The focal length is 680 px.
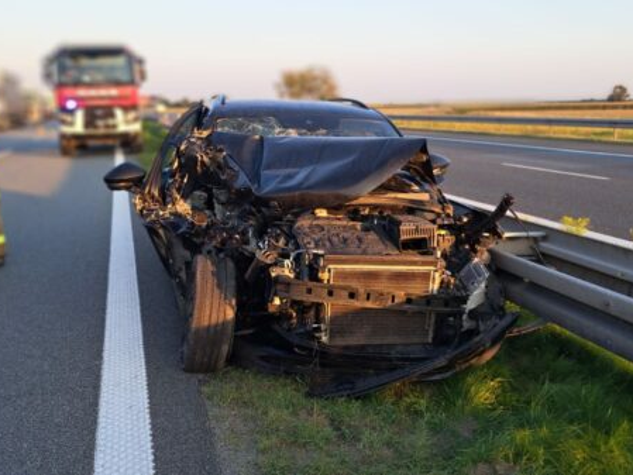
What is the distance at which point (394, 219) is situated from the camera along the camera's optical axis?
401 centimetres

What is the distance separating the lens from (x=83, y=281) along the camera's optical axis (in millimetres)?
6216

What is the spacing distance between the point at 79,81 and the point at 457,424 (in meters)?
18.9

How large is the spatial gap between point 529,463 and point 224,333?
1756mm

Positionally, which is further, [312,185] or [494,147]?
[494,147]

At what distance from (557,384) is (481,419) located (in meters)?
0.58

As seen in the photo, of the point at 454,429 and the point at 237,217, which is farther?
the point at 237,217

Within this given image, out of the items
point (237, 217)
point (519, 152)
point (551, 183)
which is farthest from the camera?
point (519, 152)

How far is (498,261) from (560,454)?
156 centimetres

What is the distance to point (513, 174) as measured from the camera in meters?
10.6

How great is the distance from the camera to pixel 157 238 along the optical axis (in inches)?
212

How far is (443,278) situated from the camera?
3768 millimetres

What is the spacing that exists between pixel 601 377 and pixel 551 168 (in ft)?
25.0

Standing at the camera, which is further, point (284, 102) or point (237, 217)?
point (284, 102)

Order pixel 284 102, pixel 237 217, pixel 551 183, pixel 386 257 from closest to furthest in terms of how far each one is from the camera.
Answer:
pixel 386 257 < pixel 237 217 < pixel 284 102 < pixel 551 183

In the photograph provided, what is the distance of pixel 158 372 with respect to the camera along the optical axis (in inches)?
162

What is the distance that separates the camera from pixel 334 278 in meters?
3.63

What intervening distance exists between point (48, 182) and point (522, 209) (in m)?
10.2

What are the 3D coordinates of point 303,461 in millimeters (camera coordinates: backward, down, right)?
(-3047, 1001, -57)

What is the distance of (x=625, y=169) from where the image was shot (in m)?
10.1

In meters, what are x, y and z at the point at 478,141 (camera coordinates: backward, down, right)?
(-15.36, -2.16, 3.65)

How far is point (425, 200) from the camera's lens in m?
4.37

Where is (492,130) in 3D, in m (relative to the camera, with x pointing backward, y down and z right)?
(-17.67, -2.77, 4.56)
